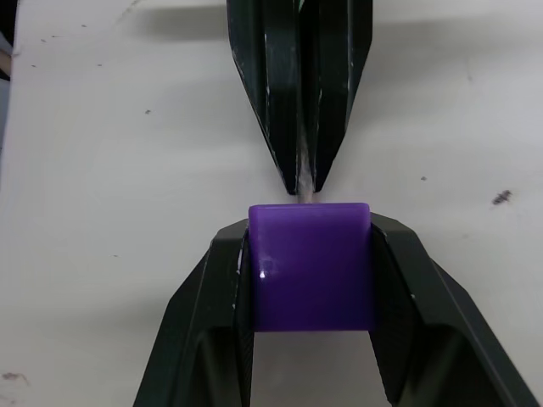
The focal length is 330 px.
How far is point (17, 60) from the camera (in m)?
0.125
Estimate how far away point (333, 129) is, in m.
0.087
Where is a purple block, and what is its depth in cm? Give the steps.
Position in the image: (310, 266)
Opposite edges: (309, 203), (312, 330)
Apparent size = √((312 - 309)² + (330 - 203)²) = 127 px
True size ≈ 2.9 cm
Distance from the camera = focal length × true size / apparent size = 330 × 2.9 / 127 = 7.5 cm
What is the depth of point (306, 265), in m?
0.077
